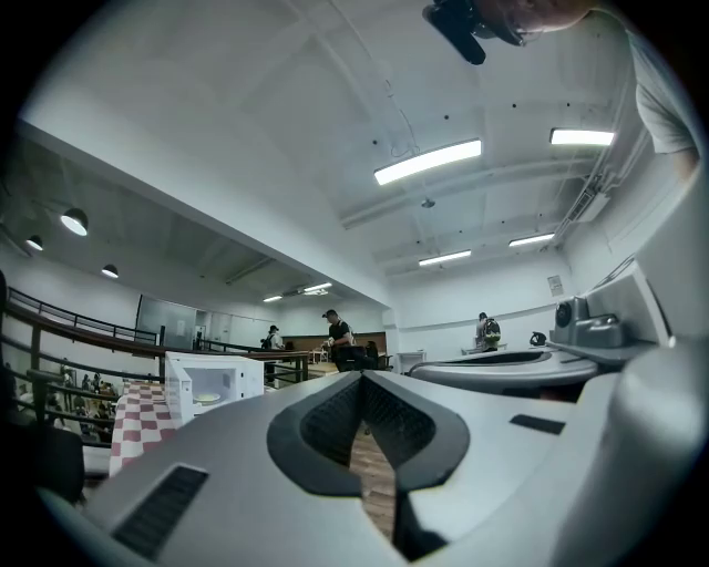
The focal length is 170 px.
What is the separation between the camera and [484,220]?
302.3 centimetres

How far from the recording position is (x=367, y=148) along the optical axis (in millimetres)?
2025

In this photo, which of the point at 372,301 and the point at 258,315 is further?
the point at 258,315

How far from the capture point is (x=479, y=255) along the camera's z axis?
13.404 ft

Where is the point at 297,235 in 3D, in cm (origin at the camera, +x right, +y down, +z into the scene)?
(-82.4, -74.5, 218.6)

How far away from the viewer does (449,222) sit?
3.305 metres

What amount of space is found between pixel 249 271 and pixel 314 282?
223.2cm

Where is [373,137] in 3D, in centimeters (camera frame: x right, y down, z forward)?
(23.4, -211.0, 185.9)

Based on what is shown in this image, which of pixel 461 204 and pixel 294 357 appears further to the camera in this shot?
pixel 461 204

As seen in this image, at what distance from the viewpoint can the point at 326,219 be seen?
9.351 feet

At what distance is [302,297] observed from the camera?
21.823 ft

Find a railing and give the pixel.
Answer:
(68,319)

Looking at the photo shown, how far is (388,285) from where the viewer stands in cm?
529.4

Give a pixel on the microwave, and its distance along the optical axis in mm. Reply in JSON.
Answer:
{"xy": [214, 383], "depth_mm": 714}

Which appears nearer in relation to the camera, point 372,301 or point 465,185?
point 465,185

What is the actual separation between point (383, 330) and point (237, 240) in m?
4.725

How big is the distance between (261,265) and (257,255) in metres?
0.336

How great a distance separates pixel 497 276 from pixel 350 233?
171.54 inches

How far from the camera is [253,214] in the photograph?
1.601 meters
